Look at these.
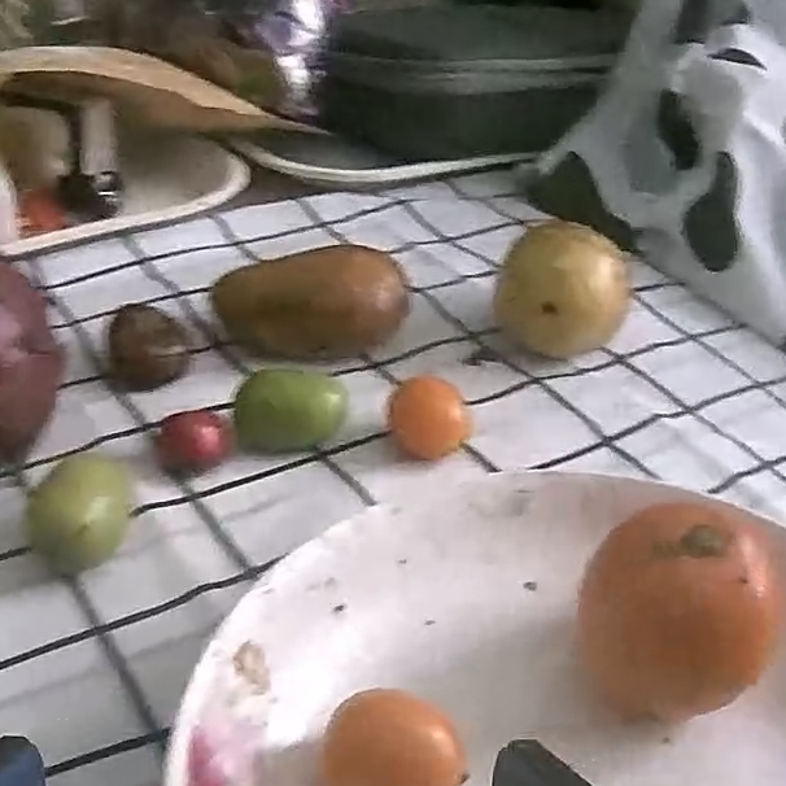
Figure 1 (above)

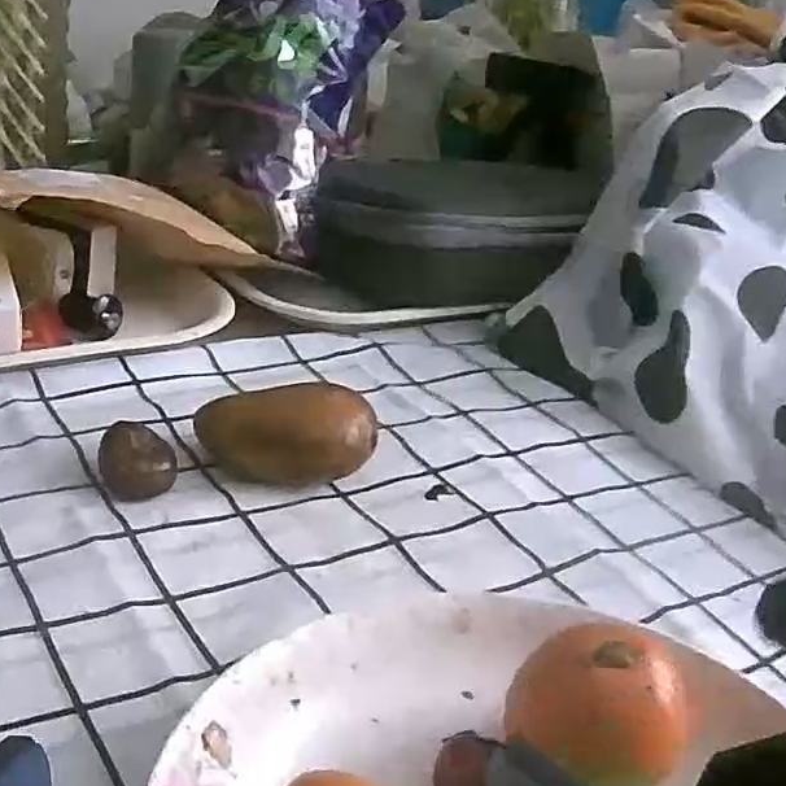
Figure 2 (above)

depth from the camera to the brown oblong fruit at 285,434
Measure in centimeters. It's 39 centimeters away.
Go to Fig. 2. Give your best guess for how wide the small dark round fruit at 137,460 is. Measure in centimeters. It's about 3 centimeters across.
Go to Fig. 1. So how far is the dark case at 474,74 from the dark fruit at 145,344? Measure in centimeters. About 25 centimeters apart.
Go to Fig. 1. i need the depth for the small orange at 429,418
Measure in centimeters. The camera is 31 centimeters from the small orange at 429,418.
